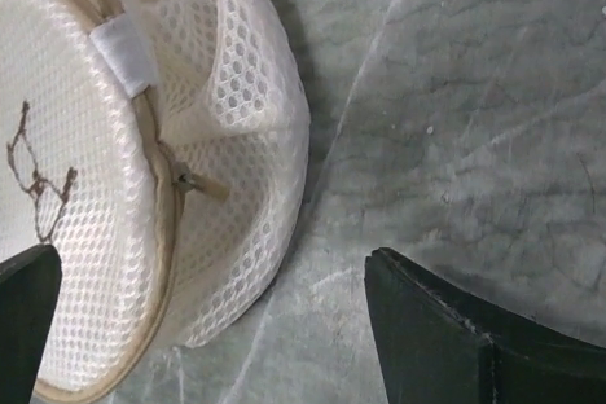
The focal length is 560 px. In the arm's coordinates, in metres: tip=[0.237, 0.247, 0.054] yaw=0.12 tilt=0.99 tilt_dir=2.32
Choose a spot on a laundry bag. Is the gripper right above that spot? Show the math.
Laundry bag: at (108, 106)
Spot straight below the gripper: (287, 238)
Error right in the picture ≈ -0.037 m
Error up in the picture ≈ 0.040 m
Picture right, in the arm's axes = (cos(yaw), sin(yaw)) = (cos(0.12), sin(0.12)) = (0.993, 0.120)
Picture up, in the arm's axes = (-sin(yaw), cos(yaw)) = (-0.120, 0.993)
Move = error right × picture right + error up × picture up = -0.037 × (0.993, 0.120) + 0.040 × (-0.120, 0.993) = (-0.042, 0.035) m
New position = tip + move = (0.237, 0.247) + (-0.042, 0.035) = (0.195, 0.282) m
Length of the move = √((-0.042)² + 0.035²) = 0.055 m
Lined up (within 0.02 m)? 0.055 ≥ 0.02, so no
